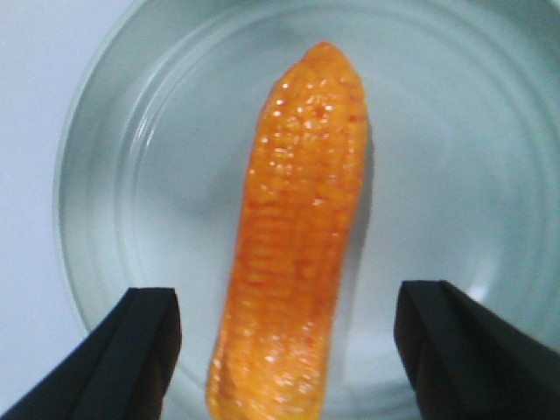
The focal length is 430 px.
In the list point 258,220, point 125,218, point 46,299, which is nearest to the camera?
point 258,220

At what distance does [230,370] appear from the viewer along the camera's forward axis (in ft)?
0.448

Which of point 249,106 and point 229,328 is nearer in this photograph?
point 229,328

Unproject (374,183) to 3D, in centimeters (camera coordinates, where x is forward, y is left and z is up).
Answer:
(15.7, -3.5, 0.6)

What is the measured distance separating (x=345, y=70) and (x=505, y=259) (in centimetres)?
8.4

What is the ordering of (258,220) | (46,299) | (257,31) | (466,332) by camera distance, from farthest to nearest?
(46,299), (257,31), (258,220), (466,332)

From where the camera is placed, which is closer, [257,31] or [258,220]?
[258,220]

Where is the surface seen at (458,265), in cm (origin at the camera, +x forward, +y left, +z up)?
(15.3, -6.4, -2.3)

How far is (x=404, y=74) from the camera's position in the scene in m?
0.148

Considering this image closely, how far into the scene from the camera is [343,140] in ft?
0.419

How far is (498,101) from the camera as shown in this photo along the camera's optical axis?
14.1 cm

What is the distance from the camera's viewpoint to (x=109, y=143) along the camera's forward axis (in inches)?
6.60

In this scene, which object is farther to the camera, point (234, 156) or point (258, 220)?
point (234, 156)

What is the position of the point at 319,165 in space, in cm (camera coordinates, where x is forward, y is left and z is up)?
(12.8, -1.3, 1.0)

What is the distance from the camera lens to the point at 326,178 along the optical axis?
0.128m

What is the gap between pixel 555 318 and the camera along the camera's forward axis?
0.140 m

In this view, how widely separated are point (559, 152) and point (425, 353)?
3.41 inches

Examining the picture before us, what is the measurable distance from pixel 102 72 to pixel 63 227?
6.1cm

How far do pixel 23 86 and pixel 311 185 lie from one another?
0.150 m

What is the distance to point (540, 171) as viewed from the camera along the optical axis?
0.140 m

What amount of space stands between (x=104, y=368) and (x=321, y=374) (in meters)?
0.078

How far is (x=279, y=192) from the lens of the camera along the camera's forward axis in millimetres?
130
